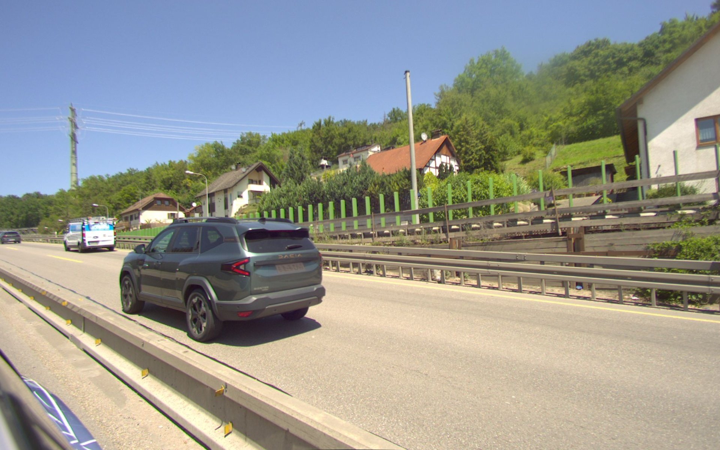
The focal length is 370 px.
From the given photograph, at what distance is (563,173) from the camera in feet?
106

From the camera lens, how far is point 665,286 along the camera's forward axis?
6.97m

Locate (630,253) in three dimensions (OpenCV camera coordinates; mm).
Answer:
(5965, 622, 8073)

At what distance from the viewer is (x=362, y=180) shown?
23.5 m

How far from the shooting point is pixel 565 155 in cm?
4331

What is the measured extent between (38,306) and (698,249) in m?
12.5

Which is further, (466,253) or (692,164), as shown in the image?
(692,164)

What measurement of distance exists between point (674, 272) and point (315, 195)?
851 inches

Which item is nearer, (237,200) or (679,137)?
(679,137)

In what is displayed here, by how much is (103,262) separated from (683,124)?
2794 cm

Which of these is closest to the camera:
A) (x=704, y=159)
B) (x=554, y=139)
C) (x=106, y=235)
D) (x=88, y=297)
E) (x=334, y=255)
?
(x=334, y=255)

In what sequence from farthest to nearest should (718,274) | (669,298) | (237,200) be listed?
(237,200)
(669,298)
(718,274)

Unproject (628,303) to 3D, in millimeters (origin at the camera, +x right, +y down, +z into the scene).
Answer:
(5421, 1539, 7399)

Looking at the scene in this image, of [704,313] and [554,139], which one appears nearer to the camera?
[704,313]

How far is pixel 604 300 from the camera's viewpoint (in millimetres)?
7677

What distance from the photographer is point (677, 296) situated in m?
7.45

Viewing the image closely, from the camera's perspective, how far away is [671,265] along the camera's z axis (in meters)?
7.03

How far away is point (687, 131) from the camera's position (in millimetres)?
16962

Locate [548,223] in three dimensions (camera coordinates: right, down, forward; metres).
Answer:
(5.04, 0.00, 9.72)

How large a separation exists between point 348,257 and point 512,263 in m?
7.35

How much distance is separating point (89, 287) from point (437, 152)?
3269cm

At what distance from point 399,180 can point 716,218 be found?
15474mm

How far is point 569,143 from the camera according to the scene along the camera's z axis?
161 feet
